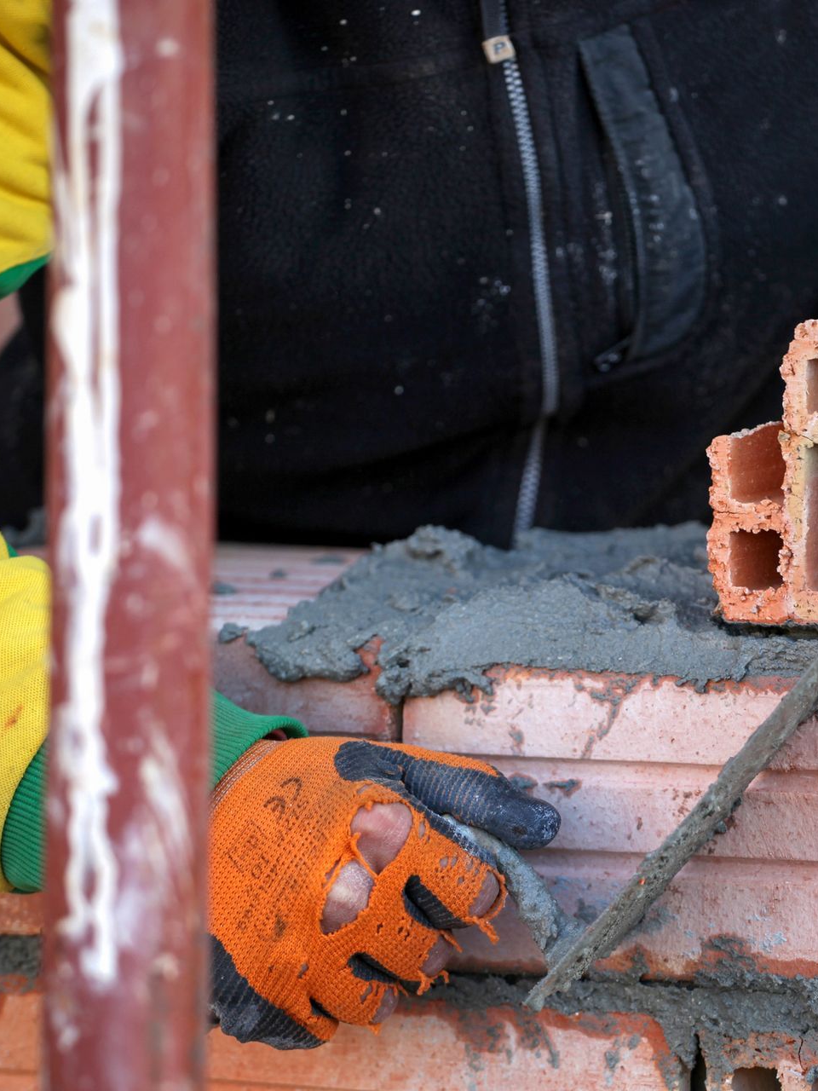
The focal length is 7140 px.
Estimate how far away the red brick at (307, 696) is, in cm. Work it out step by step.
Edges: (213, 685), (400, 709)
Actual span: about 7.7 cm
Span in the image = sqrt((400 - 213)^2 + (709 - 685)^2) = 189 px
Depth = focal length * actual span / span in the image = 7140 * 7.7 / 189 = 290.9 cm
